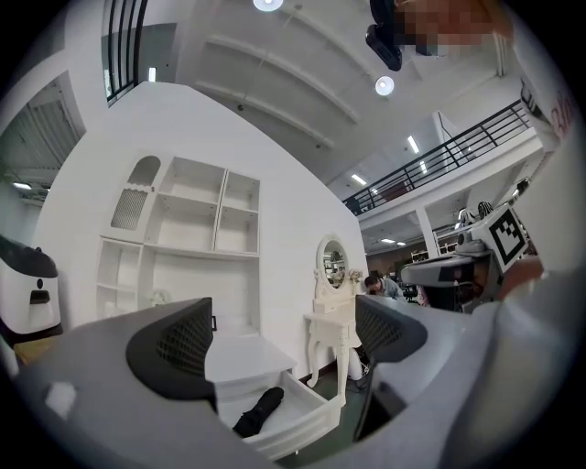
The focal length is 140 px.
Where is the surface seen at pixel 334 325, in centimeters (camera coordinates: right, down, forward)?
(34.0, 70.9, 89.6)

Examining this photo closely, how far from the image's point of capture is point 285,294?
1155mm

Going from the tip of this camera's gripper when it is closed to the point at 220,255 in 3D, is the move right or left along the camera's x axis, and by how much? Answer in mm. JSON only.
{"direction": "left", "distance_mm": 428}

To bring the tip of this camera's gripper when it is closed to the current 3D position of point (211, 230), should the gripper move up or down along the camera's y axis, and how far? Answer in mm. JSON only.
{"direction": "up", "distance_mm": 64}

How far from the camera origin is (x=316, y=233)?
5.308 ft

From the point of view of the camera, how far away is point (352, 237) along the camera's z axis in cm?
209.2

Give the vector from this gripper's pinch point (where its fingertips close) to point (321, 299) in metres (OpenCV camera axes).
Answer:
(0.321, 0.633, 1.193)

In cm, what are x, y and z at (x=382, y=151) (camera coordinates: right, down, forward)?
(407.9, -353.5, 489.7)

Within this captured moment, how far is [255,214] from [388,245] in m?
7.466

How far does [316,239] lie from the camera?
158.4 centimetres

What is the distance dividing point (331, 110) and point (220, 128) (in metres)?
4.791

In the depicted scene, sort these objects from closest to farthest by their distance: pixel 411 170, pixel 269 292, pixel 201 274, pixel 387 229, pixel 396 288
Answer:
pixel 201 274 → pixel 269 292 → pixel 396 288 → pixel 411 170 → pixel 387 229

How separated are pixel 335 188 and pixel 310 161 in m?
1.841

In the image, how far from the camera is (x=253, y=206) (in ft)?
3.648

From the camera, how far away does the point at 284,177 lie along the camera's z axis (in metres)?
1.607

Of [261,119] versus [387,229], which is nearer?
[261,119]

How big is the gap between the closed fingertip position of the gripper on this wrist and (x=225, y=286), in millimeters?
992

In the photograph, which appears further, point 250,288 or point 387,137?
point 387,137

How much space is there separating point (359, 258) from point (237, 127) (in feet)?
8.359

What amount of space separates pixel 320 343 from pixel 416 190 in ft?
13.332

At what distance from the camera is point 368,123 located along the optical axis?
4.076 metres

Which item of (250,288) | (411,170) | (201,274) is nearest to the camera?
(201,274)

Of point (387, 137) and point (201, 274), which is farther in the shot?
point (387, 137)

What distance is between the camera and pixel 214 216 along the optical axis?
3.220 feet

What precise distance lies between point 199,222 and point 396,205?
14.460ft

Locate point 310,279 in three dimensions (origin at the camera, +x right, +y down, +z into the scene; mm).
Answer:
(218, 493, 1360)

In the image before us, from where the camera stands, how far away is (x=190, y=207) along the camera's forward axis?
32.31 inches
